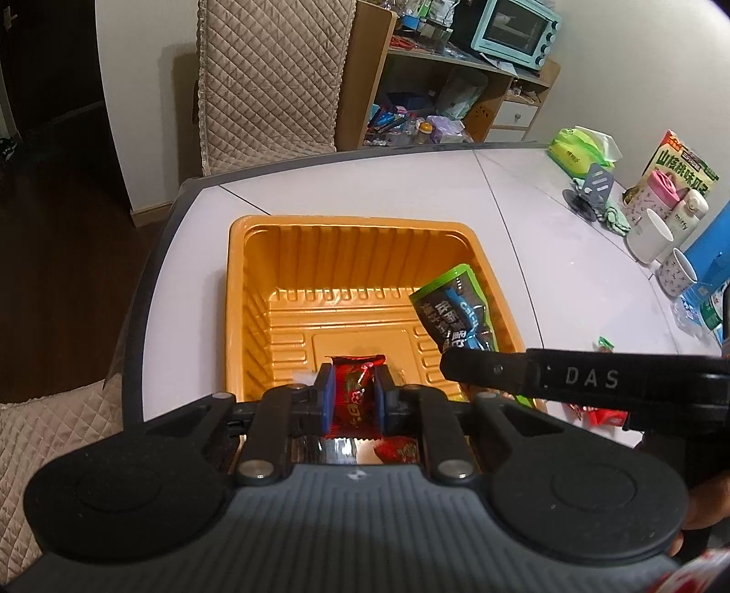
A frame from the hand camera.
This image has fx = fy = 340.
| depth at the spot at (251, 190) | 38cm |
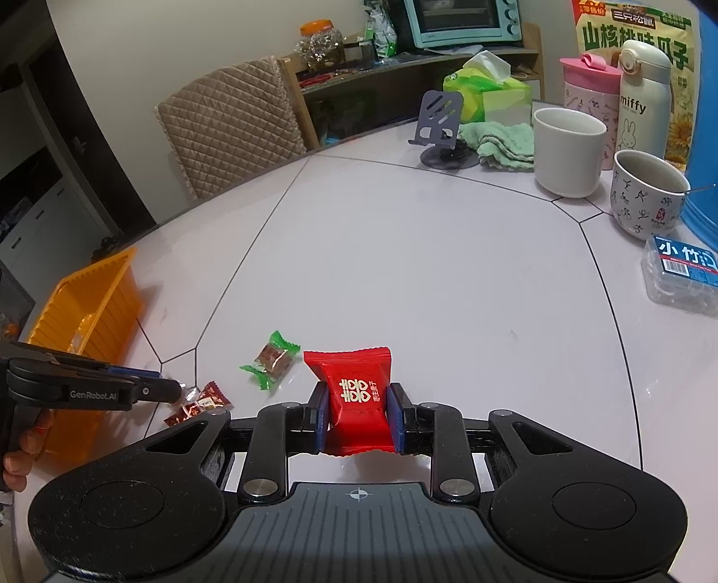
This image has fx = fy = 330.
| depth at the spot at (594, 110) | 28cm |
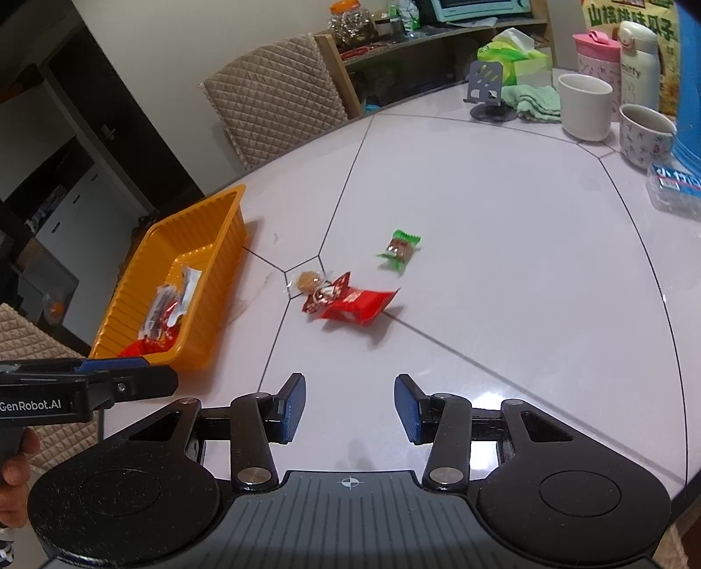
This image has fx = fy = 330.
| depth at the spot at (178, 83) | 98cm |
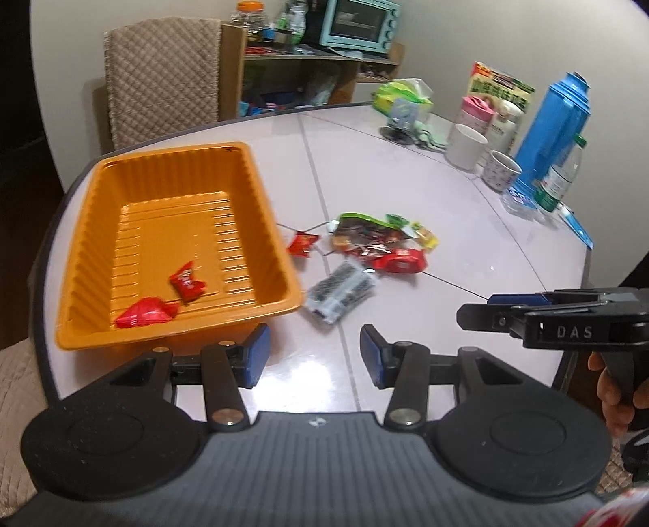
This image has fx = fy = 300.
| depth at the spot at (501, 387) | 6cm |
